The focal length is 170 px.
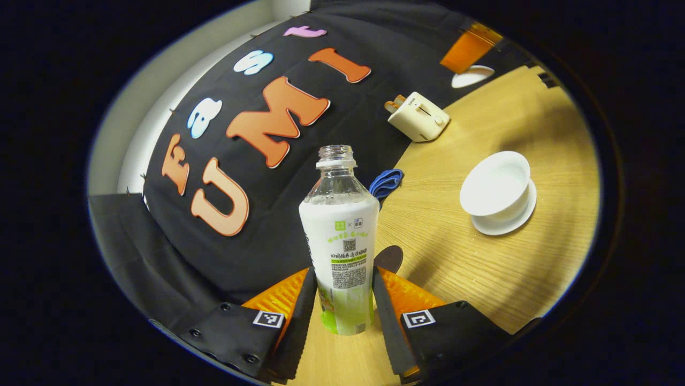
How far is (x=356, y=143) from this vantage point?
59.5 cm

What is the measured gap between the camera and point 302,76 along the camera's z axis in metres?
0.520

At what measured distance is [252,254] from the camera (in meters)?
0.609

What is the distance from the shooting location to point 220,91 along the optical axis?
534 millimetres

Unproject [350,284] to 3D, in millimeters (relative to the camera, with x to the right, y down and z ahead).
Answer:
(6, 73, 110)

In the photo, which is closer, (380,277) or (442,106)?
(380,277)

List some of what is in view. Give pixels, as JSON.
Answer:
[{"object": "bench", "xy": [482, 267]}, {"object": "water bottle", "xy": [340, 236]}, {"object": "teacup", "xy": [496, 185]}]

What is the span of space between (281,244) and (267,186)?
25.6 centimetres

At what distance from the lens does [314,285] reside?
0.118 meters

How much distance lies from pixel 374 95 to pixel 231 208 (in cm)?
75.8

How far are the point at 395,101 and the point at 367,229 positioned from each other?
1.853 ft

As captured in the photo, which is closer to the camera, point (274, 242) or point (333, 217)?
point (333, 217)

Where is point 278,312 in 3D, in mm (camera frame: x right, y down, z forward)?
(-38, 78, 74)

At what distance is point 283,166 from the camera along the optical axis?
56.7 centimetres

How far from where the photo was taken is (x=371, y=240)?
113 mm

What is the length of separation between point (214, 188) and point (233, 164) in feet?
0.497

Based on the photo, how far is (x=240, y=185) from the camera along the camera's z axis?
56.8cm
